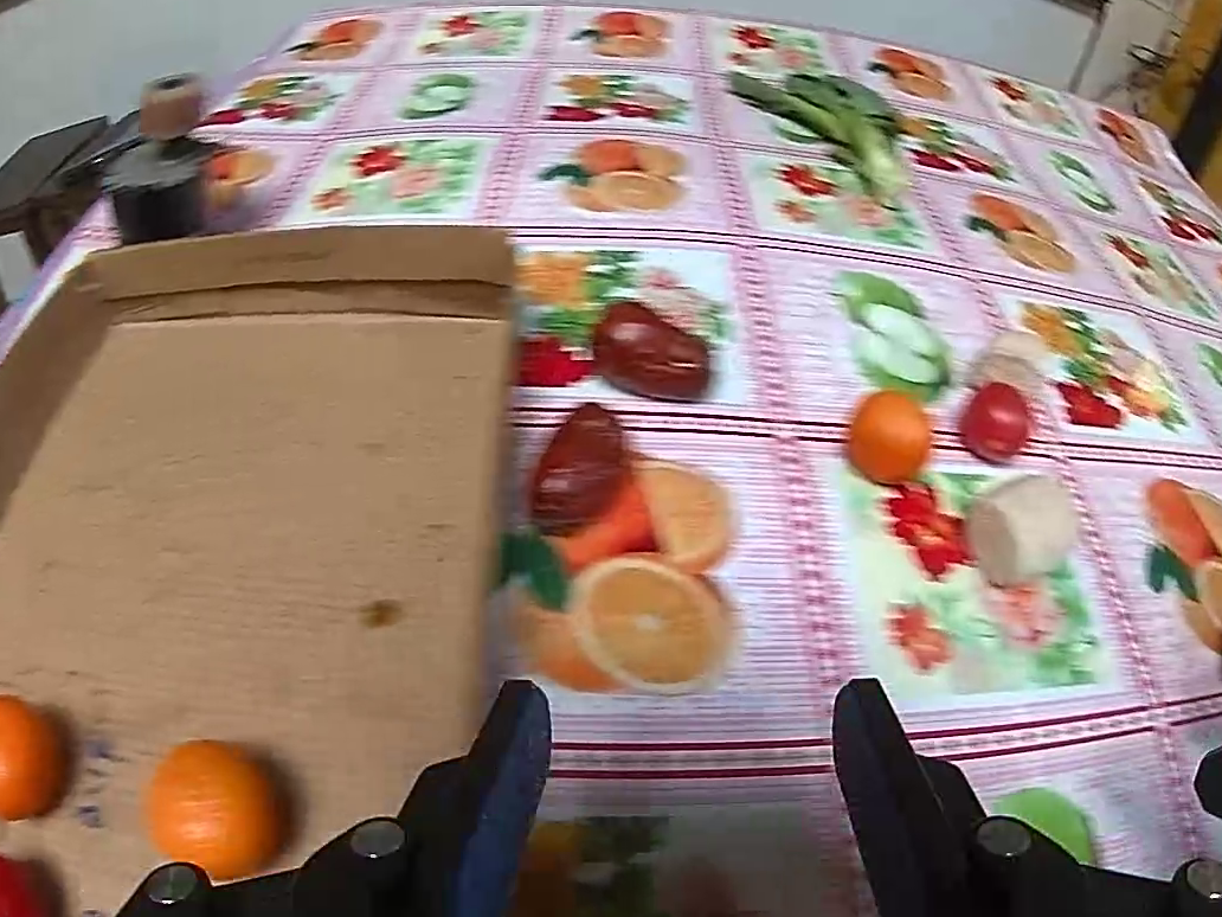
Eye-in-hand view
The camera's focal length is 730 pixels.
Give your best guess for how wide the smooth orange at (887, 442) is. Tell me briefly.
Close to 2.9 centimetres.

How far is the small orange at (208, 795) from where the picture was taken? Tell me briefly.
12.8 centimetres from the camera.

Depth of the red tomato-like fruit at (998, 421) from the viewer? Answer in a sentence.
The camera is 25.6 centimetres from the red tomato-like fruit at (998, 421).

